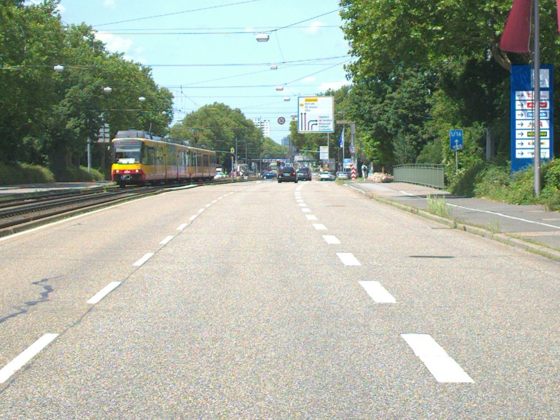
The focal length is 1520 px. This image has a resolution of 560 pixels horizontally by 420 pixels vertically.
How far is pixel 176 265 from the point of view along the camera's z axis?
21918 mm

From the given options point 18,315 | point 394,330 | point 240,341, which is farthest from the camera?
point 18,315

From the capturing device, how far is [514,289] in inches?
704

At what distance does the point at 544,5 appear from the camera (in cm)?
4746

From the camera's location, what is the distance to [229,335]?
42.9ft

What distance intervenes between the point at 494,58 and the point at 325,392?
55.3 meters

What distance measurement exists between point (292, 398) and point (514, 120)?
49577 mm

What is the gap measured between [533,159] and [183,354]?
145 ft

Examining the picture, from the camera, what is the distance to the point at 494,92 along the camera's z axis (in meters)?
63.1

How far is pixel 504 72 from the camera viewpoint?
63062 millimetres

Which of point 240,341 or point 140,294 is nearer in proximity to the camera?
point 240,341

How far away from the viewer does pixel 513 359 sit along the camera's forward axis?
11.7m

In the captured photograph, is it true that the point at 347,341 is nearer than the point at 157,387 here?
No

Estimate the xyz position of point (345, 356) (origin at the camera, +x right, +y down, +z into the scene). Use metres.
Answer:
(0.50, 1.12, 11.67)

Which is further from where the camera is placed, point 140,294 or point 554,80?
point 554,80

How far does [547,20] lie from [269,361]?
37625 mm

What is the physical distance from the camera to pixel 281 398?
31.9ft

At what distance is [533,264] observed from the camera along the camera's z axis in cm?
2236

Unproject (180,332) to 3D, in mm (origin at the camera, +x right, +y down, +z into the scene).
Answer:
(-870, 1069, 13325)

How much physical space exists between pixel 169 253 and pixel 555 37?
33162mm

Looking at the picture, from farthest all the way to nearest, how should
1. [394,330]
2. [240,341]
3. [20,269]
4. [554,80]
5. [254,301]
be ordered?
[554,80]
[20,269]
[254,301]
[394,330]
[240,341]

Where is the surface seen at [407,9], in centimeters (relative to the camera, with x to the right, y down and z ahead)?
(459, -716, 5443)

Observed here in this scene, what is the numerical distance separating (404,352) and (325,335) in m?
1.29
